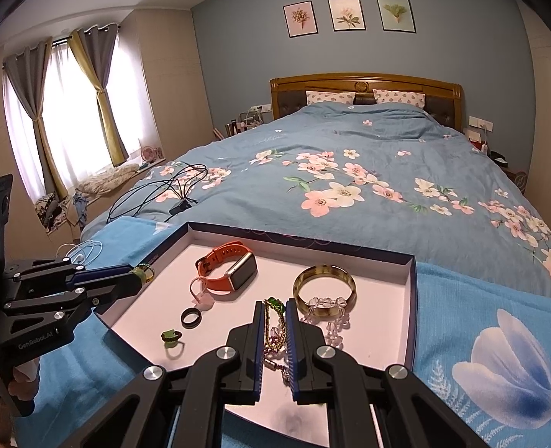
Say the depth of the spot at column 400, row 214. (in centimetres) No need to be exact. around 45 centimetres
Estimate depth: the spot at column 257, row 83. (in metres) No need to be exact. around 2.22 metres
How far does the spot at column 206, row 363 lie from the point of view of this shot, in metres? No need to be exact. around 0.07 metres
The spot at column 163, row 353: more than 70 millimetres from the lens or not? yes
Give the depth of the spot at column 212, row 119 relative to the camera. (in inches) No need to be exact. around 108 inches
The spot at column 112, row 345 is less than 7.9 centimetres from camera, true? no
